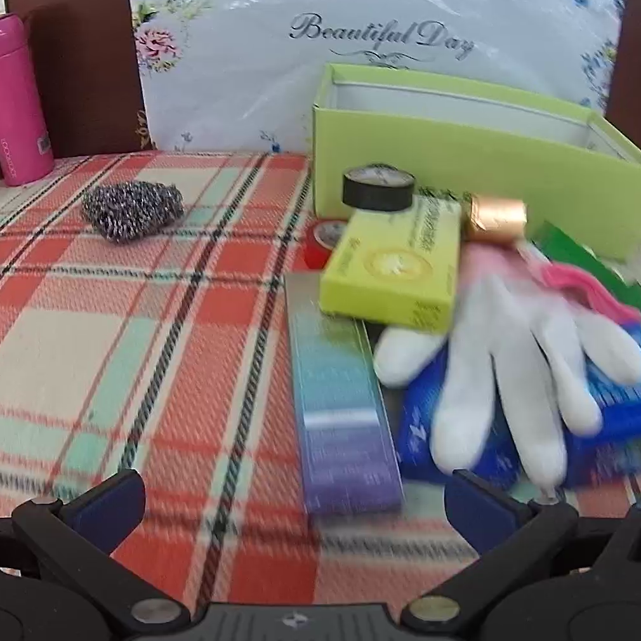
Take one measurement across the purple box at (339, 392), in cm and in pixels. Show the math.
Real size ≈ 3.8 cm
Opposite edges: (293, 397), (379, 388)
Size in pixels = √((379 - 293)² + (397 - 388)²) = 86 px
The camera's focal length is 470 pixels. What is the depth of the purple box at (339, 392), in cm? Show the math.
Depth = focal length · real size / size in pixels = 470 · 3.8 / 86 = 20.8 cm
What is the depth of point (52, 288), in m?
0.291
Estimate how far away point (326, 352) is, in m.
0.225
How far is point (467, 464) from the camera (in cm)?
18.0
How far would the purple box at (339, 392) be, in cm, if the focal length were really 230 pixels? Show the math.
Depth = focal length · real size / size in pixels = 230 · 3.8 / 86 = 10.2 cm
